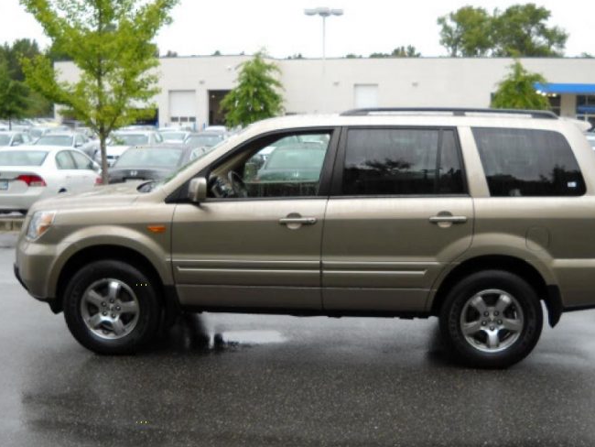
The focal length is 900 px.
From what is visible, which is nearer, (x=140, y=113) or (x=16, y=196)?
(x=16, y=196)

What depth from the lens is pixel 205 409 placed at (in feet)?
19.6

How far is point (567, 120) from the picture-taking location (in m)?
7.23

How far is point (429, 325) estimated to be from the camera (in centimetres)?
848

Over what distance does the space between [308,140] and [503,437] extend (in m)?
2.91

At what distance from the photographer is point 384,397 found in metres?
6.26

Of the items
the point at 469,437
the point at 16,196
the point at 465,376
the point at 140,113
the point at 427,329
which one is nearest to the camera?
the point at 469,437

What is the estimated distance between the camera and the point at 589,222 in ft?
22.2

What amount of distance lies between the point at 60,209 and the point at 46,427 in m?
2.28

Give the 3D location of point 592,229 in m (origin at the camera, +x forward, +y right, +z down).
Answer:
(6.78, 2.24, 0.04)

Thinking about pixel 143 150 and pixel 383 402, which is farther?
pixel 143 150

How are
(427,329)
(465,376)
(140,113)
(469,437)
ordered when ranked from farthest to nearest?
(140,113) → (427,329) → (465,376) → (469,437)

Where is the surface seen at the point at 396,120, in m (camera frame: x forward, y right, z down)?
(7.13, 0.79, -0.82)

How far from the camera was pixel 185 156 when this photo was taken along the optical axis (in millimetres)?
19121

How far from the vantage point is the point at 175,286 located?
23.4 feet

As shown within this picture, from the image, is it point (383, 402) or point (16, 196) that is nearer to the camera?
point (383, 402)

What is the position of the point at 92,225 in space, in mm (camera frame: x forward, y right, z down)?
(7195, -1627, 19)

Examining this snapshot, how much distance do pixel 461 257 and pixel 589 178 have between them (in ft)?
3.87

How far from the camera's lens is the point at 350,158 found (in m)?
7.02

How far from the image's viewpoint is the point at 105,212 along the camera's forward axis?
7.22 m

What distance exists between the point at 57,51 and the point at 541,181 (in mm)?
13787

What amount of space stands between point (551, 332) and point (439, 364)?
1607mm

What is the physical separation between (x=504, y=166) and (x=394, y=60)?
55.1 metres
